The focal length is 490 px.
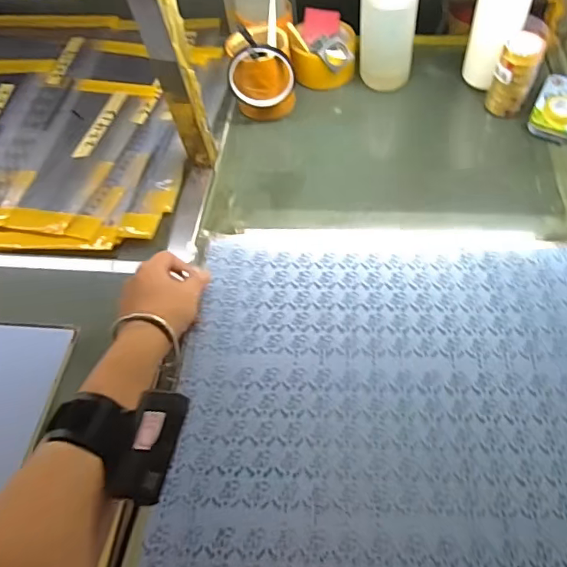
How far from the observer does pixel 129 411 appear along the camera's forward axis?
1.282ft

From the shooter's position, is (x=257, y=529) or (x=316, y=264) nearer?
(x=257, y=529)

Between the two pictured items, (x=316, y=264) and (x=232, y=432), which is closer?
(x=232, y=432)

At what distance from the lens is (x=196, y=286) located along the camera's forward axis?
1.703 feet

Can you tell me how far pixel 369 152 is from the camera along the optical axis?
0.77 m

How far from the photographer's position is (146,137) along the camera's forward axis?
0.68 metres

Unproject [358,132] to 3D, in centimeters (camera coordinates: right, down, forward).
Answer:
(12.0, -24.5, 75.8)

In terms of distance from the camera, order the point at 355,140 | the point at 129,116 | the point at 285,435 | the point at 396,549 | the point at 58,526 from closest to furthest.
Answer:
the point at 58,526
the point at 396,549
the point at 285,435
the point at 129,116
the point at 355,140

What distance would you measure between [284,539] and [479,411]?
203mm

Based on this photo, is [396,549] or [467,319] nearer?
[396,549]

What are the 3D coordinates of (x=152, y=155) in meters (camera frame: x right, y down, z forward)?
(-0.173, -0.174, 0.657)

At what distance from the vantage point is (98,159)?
66.1cm

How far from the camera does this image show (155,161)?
25.67 inches

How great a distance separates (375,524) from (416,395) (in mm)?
112

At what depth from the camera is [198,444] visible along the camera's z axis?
1.602 feet

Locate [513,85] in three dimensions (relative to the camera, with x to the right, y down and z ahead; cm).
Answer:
(30.7, -26.3, 60.2)

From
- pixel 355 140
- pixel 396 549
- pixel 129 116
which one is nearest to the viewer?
pixel 396 549

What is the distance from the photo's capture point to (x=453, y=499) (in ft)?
1.45

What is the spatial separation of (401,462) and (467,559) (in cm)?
8.3

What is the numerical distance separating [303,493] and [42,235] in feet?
1.33

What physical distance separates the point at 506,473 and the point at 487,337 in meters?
0.12

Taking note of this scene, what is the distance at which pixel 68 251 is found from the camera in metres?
0.59

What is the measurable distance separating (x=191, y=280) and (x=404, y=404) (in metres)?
0.24
